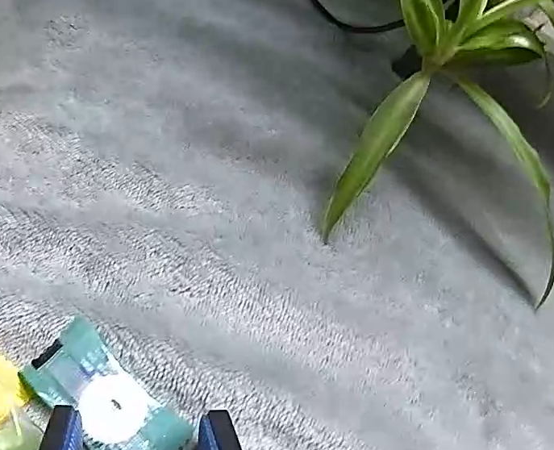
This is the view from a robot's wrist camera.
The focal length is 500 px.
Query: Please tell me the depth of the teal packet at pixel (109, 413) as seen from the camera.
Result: 11.5 cm
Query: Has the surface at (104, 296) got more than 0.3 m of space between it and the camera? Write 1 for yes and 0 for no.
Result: 0
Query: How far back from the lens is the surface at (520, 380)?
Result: 14.8 cm
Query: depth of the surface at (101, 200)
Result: 15.3 cm
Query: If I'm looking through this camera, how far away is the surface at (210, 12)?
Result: 23.1 cm
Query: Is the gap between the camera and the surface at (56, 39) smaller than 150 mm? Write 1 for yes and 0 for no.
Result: 0
